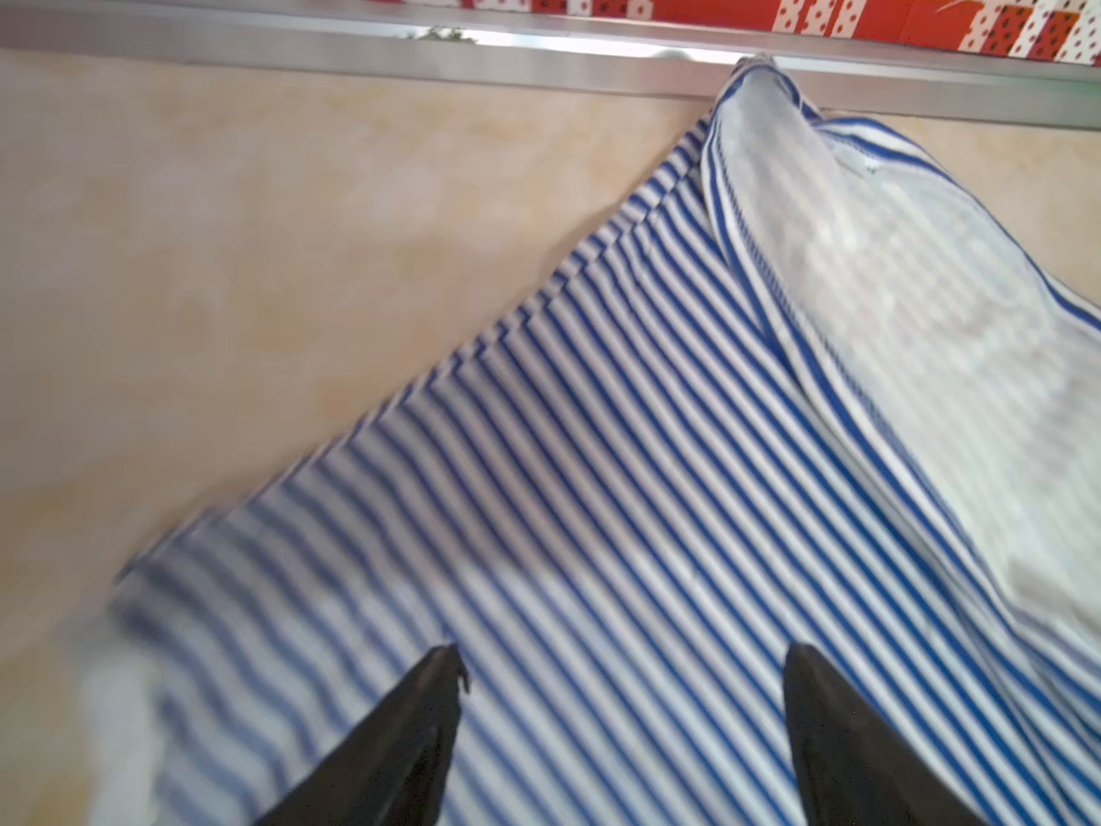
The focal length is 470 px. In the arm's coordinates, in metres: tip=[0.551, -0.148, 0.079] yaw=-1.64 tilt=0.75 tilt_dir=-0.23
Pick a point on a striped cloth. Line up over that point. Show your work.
Striped cloth: at (641, 497)
Spot straight below the gripper: (587, 625)
Error right in the picture ≈ 0.019 m
Error up in the picture ≈ 0.039 m
Picture right, in the arm's axes = (cos(yaw), sin(yaw)) = (cos(-1.64), sin(-1.64)) = (-0.069, -0.998)
Picture up, in the arm's axes = (-sin(yaw), cos(yaw)) = (0.998, -0.069)
Move = error right · picture right + error up · picture up = 0.019 · (-0.069, -0.998) + 0.039 · (0.998, -0.069) = (0.038, -0.022) m
New position = tip + move = (0.551, -0.148) + (0.038, -0.022) = (0.589, -0.170) m
Distance to move = √(0.038² + (-0.022)²) = 0.044 m
Lined up before moving (within 0.02 m)? 0.044 ≥ 0.02, so no
